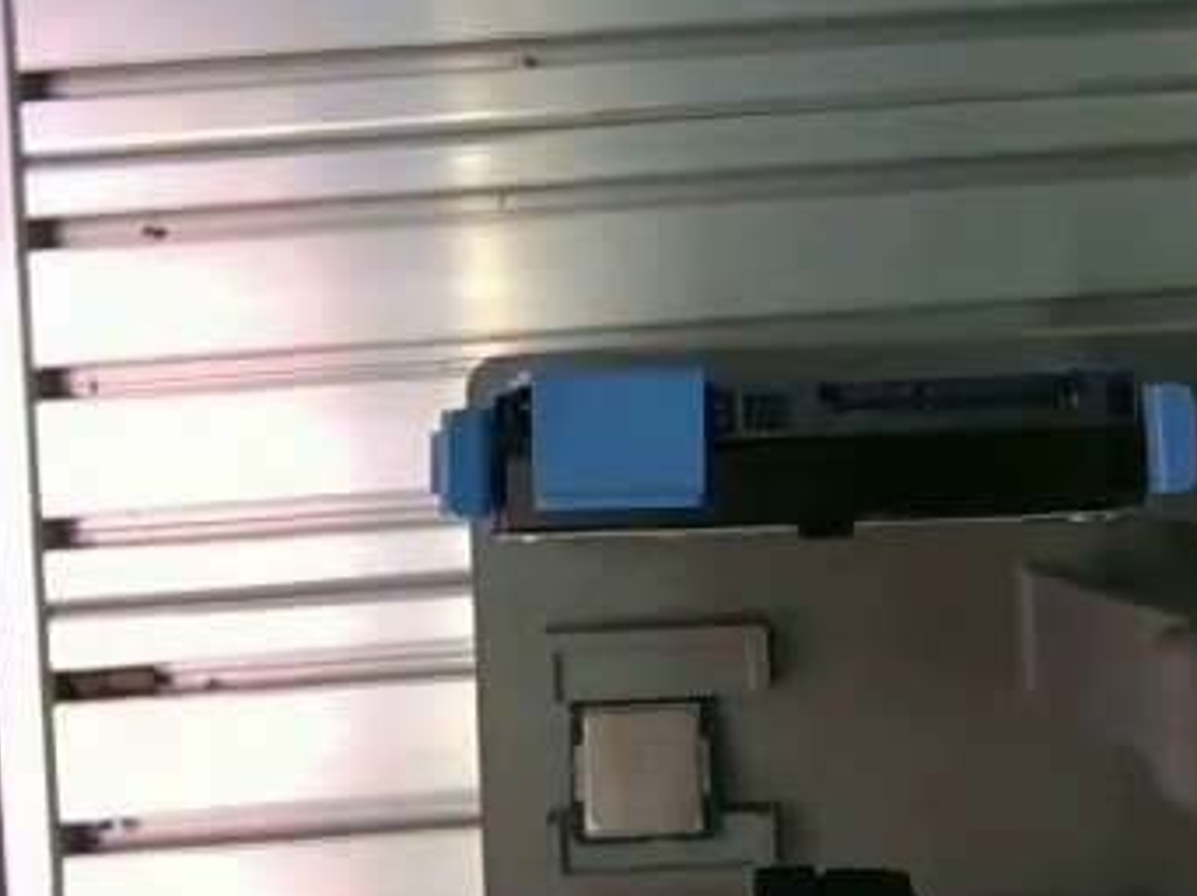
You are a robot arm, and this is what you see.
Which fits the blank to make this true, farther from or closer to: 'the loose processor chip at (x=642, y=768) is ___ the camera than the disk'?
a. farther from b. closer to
a
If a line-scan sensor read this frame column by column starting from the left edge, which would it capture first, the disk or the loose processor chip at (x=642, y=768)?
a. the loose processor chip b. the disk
a
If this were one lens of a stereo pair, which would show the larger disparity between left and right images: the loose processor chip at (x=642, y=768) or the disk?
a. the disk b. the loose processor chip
a
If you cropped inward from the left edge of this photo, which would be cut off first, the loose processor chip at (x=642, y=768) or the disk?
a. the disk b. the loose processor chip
b
